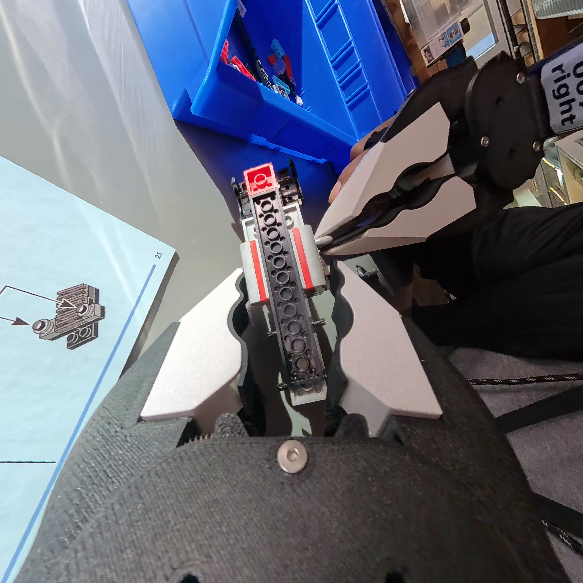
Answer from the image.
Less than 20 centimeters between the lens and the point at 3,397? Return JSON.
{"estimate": true}
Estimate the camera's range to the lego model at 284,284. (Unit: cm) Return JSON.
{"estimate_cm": 11.3}
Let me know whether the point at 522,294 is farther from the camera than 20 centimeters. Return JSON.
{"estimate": true}
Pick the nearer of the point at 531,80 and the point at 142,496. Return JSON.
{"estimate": "point at 142,496"}
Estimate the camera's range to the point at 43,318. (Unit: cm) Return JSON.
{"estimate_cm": 8.9}
